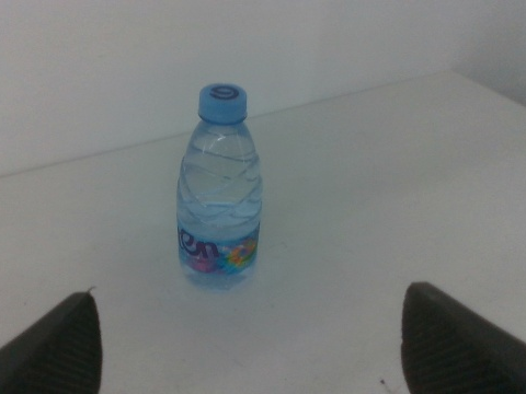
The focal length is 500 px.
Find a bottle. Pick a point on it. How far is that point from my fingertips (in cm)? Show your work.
Where the fingertips would meet: at (250, 326), depth: about 11.9 cm
Bottle: at (223, 192), depth: about 33.2 cm
Forward = object depth - fingertip depth = 33.2 - 11.9 = 21.3 cm
Right of the fingertips: about -1.1 cm
Down from the fingertips: about -3.5 cm
Straight-line distance = sqrt(forward^2 + right^2 + down^2) = sqrt(21.3^2 + (-1.1)^2 + (-3.5)^2) = 21.6 cm
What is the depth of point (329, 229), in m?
0.487
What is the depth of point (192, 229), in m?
0.364
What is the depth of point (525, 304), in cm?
41.3
